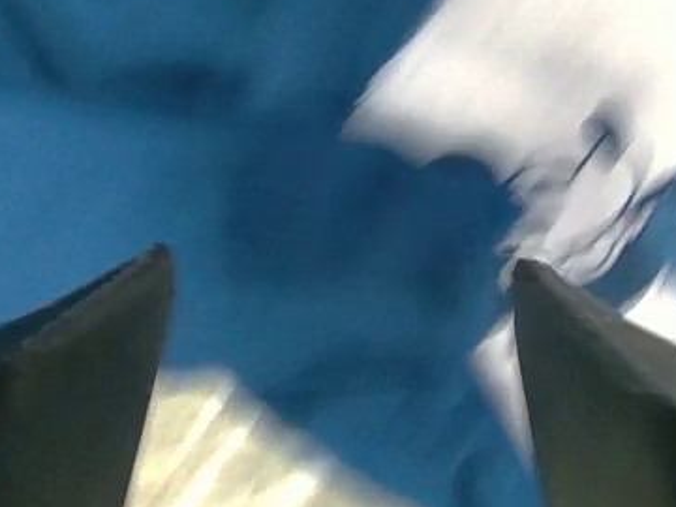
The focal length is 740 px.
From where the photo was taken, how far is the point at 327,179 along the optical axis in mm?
200

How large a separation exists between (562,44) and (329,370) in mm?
117

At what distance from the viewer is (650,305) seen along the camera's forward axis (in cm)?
22.1

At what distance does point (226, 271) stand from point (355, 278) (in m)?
0.037

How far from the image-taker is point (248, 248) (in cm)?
20.9

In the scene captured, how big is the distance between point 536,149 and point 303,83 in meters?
0.066

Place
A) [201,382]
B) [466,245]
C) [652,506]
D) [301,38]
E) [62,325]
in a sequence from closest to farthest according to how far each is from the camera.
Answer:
[652,506]
[62,325]
[301,38]
[466,245]
[201,382]

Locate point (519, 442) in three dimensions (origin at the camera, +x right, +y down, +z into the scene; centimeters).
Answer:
(5.9, 6.1, 24.2)

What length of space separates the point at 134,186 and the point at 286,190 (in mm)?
41

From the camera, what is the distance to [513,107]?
0.635ft

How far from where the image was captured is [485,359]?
0.748 ft

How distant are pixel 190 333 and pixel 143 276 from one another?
8.9 cm

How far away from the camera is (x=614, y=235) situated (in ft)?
0.692

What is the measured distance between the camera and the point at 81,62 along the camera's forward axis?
18.6 cm

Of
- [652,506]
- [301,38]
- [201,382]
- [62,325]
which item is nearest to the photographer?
[652,506]

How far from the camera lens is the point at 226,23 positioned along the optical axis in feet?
0.593

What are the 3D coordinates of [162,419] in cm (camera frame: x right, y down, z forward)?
(-5.5, 5.2, 23.8)

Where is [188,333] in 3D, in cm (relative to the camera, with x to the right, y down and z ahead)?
(-4.4, 2.3, 22.3)

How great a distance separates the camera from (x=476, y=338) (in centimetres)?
22.4

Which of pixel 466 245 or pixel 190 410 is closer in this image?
pixel 466 245

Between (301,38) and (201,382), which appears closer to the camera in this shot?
(301,38)

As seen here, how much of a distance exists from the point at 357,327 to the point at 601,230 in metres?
0.077
